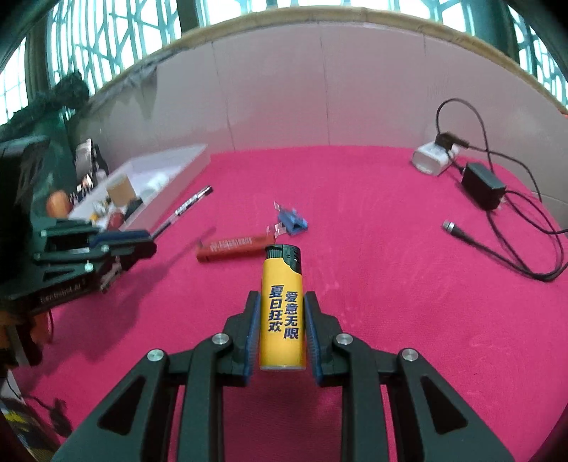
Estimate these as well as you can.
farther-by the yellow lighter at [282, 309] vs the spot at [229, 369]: 0.04m
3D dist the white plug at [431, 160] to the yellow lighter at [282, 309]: 0.32m
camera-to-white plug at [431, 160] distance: 0.26m
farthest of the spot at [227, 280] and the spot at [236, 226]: the spot at [236, 226]
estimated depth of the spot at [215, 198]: 0.30m
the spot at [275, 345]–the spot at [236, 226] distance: 0.17m
